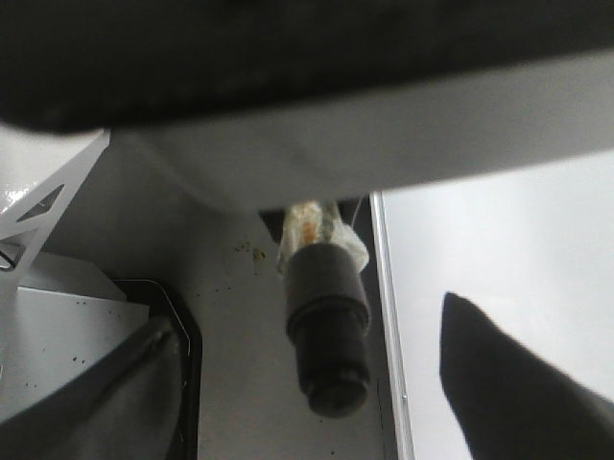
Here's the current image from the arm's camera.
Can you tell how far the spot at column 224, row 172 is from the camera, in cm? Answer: 7.4cm
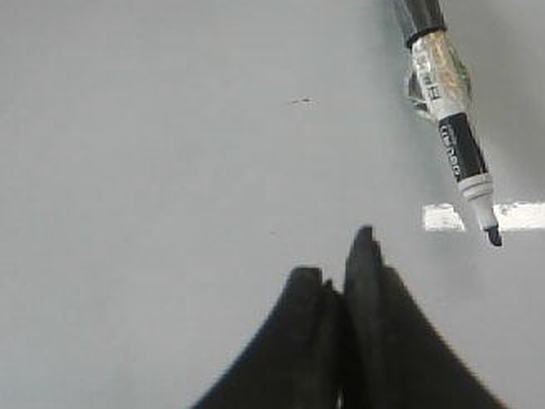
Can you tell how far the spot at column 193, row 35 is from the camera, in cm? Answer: 38.8cm
